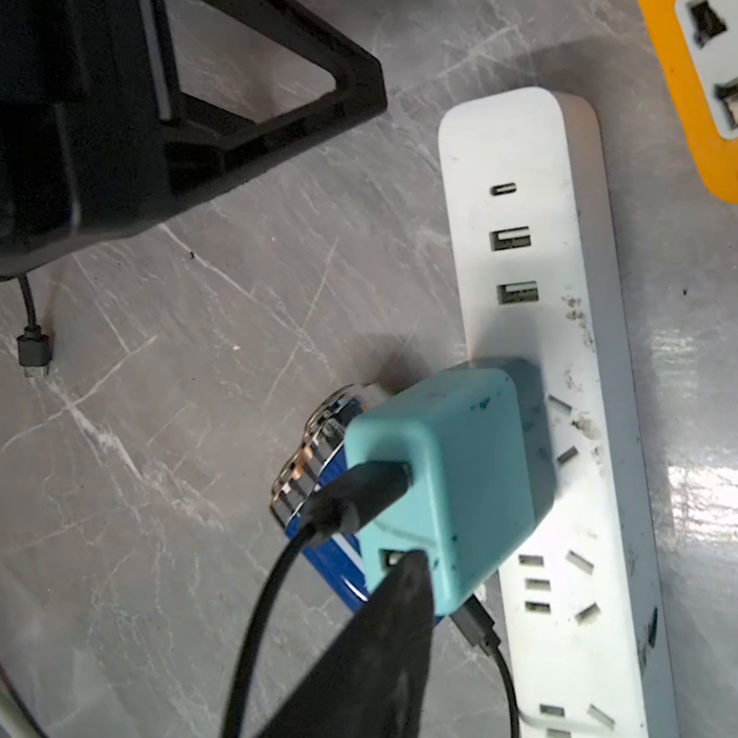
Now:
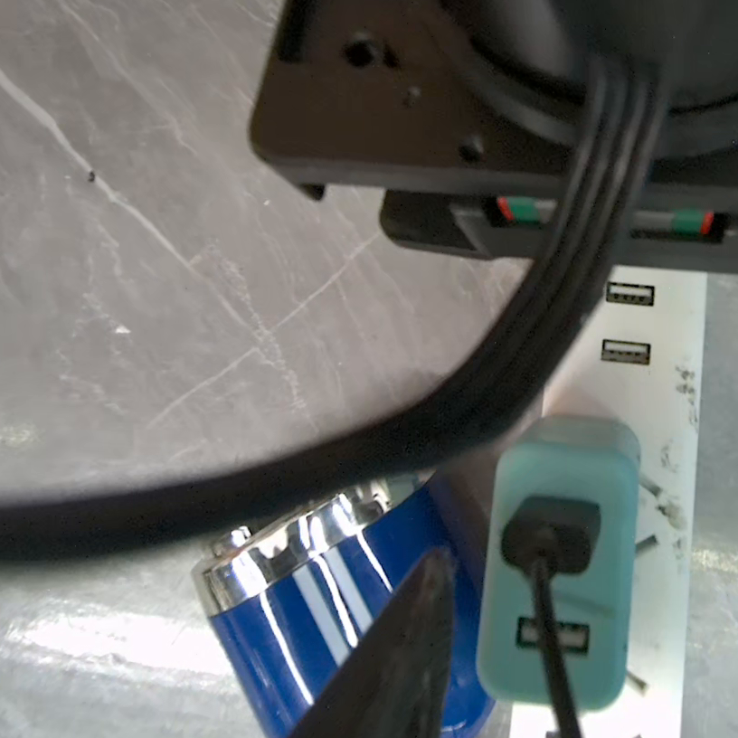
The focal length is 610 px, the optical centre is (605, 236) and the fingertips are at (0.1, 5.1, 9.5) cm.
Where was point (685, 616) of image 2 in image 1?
[616, 512]
